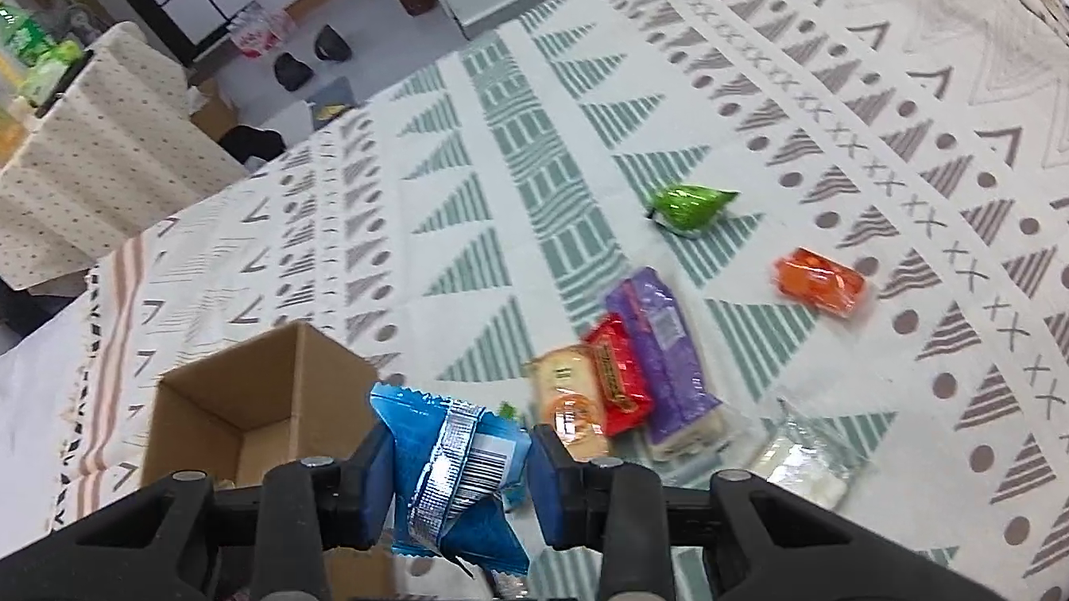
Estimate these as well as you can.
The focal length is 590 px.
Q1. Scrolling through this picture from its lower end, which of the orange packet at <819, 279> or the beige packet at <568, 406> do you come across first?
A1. The beige packet

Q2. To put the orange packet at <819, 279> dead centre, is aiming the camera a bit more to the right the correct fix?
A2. Yes

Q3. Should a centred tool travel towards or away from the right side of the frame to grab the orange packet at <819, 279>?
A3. Towards

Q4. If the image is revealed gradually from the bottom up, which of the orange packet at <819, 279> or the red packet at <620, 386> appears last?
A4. The orange packet

